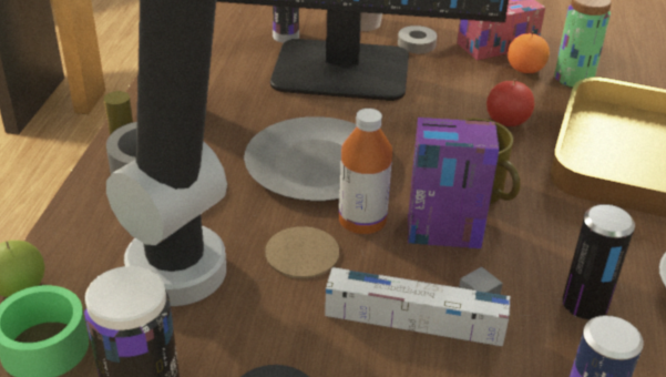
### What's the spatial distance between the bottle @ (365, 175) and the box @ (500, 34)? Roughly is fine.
~0.5 m

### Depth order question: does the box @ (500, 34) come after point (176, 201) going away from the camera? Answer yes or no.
yes

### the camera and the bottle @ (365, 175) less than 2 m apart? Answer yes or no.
yes

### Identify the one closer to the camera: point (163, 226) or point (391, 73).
point (163, 226)

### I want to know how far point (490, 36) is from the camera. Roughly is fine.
~1.4 m

